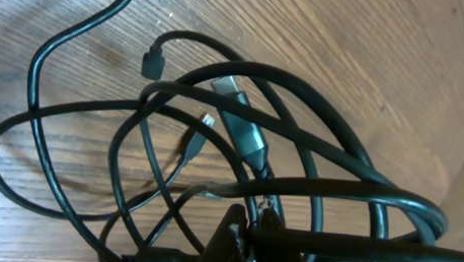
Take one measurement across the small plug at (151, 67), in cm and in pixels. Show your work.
Actual size ≈ 2.0 cm
Edges: (149, 78), (156, 50)
Size in the image = √((156 − 149)² + (78 − 50)²) = 29 px
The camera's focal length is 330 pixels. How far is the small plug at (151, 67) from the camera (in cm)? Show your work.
Depth = focal length × actual size ÷ size in the image = 330 × 2.0 ÷ 29 = 22.8 cm
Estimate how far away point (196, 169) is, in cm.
29.8
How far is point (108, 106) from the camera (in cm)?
21.1
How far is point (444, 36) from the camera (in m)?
0.53
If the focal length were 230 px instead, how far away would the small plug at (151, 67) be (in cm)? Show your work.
Depth = focal length × actual size ÷ size in the image = 230 × 2.0 ÷ 29 = 15.9 cm
